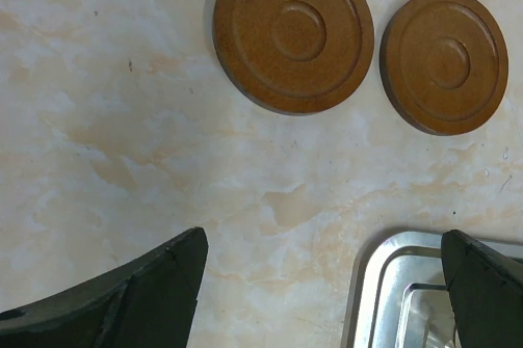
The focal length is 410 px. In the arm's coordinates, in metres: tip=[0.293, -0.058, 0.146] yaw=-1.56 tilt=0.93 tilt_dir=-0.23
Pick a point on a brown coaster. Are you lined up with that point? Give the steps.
Brown coaster: at (293, 26)
Spot straight below the gripper: (266, 221)
Offset right in the image ≈ 0.015 m
Offset up in the image ≈ 0.130 m
Image right, in the arm's axes = (cos(yaw), sin(yaw)) = (cos(-1.56), sin(-1.56)) = (0.011, -1.000)
Image up, in the arm's axes = (-sin(yaw), cos(yaw)) = (1.000, 0.011)
Move = offset right × image right + offset up × image up = 0.015 × (0.011, -1.000) + 0.130 × (1.000, 0.011) = (0.130, -0.014) m
Goal = tip + move = (0.293, -0.058) + (0.130, -0.014) = (0.423, -0.072) m
Length of the move = √(0.130² + (-0.014)²) = 0.131 m
Lined up (within 0.02 m)? 0.131 ≥ 0.02, so no
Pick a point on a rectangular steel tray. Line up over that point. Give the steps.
Rectangular steel tray: at (397, 297)
Spot straight below the gripper: (266, 221)
Offset right in the image ≈ 0.100 m
Offset up in the image ≈ -0.060 m
Image right, in the arm's axes = (cos(yaw), sin(yaw)) = (cos(-1.56), sin(-1.56)) = (0.011, -1.000)
Image up, in the arm's axes = (-sin(yaw), cos(yaw)) = (1.000, 0.011)
Move = offset right × image right + offset up × image up = 0.100 × (0.011, -1.000) + (-0.060) × (1.000, 0.011) = (-0.059, -0.101) m
Goal = tip + move = (0.293, -0.058) + (-0.059, -0.101) = (0.234, -0.159) m
Length of the move = √((-0.059)² + (-0.101)²) = 0.117 m
Lined up before moving (within 0.02 m)? 0.117 ≥ 0.02, so no
